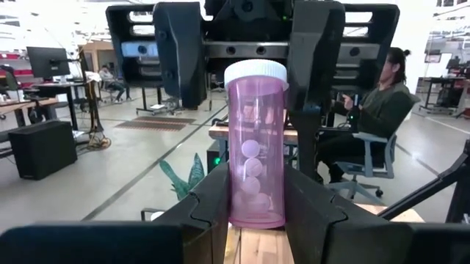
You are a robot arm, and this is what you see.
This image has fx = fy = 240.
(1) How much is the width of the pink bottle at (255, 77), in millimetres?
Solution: 21 mm.
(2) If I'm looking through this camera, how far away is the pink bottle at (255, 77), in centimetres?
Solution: 9.7 cm.
